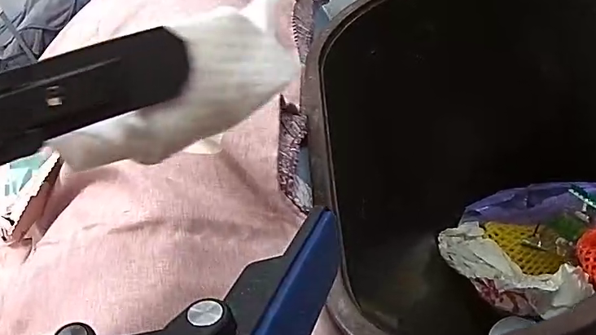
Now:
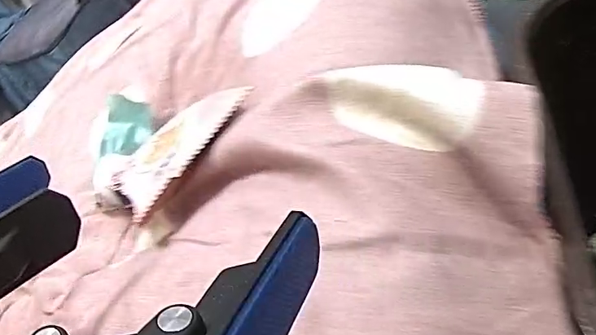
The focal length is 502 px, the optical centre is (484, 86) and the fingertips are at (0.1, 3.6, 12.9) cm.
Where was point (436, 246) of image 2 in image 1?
[190, 226]
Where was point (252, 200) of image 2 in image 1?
[81, 207]
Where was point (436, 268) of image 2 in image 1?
[189, 243]
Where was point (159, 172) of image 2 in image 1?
[28, 195]
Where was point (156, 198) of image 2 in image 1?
[21, 212]
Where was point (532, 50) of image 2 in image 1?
[326, 62]
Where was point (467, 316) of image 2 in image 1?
[210, 282]
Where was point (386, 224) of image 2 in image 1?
[154, 211]
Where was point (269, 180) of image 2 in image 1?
[91, 190]
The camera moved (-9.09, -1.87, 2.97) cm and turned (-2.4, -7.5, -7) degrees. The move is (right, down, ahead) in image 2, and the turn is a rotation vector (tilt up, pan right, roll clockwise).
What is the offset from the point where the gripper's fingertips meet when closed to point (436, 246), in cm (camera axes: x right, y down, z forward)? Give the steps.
Match in image 1: (190, 226)
Lens distortion: too large to triangulate
Depth ≈ 17.3 cm
Right of the camera ≈ -1.8 cm
Down from the camera ≈ 5.7 cm
Offset = (right, down, depth) − fingertips = (-1.8, 5.7, 17.3) − (0.1, 3.6, 12.9) = (-1.9, 2.1, 4.4) cm
Would the fingertips close on that exact spot? no
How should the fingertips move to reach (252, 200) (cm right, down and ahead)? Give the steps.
Match in image 1: (81, 207)
Lens distortion: too large to triangulate
Depth ≈ 19.1 cm
Right of the camera ≈ -9.8 cm
Down from the camera ≈ 4.8 cm
Offset = (right, down, depth) − fingertips = (-9.8, 4.8, 19.1) − (0.1, 3.6, 12.9) = (-9.9, 1.2, 6.2) cm
Would the fingertips close on that exact spot? no
